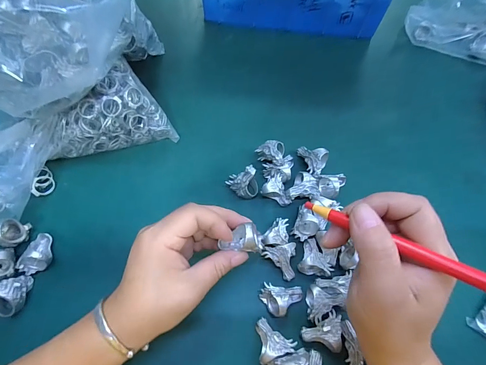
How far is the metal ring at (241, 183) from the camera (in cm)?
32.4
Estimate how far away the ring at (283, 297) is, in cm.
27.7
